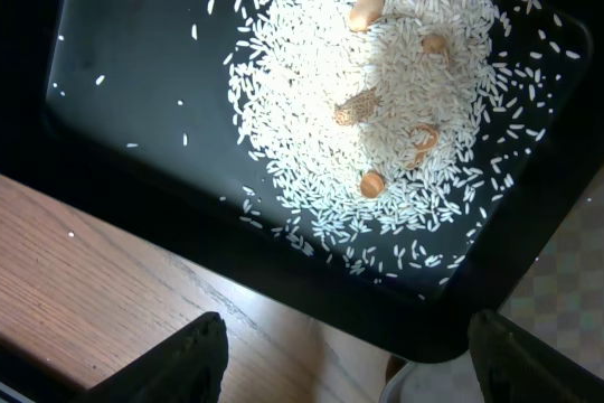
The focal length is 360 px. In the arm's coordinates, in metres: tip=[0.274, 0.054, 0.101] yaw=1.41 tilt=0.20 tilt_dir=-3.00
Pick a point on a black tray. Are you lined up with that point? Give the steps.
Black tray: at (40, 152)
Spot straight below the gripper: (355, 211)
Gap right in the image ≈ -0.166 m
Gap up in the image ≈ 0.031 m
Image right, in the arm's axes = (cos(yaw), sin(yaw)) = (cos(1.41), sin(1.41)) = (0.160, 0.987)
Image up, in the arm's axes = (-sin(yaw), cos(yaw)) = (-0.987, 0.160)
Move = gap right · image right + gap up · image up = -0.166 · (0.160, 0.987) + 0.031 · (-0.987, 0.160) = (-0.057, -0.159) m
Goal = tip + move = (0.274, 0.054) + (-0.057, -0.159) = (0.217, -0.105) m
Length of the move = √((-0.057)² + (-0.159)²) = 0.169 m
Lined up (within 0.02 m)? 0.169 ≥ 0.02, so no
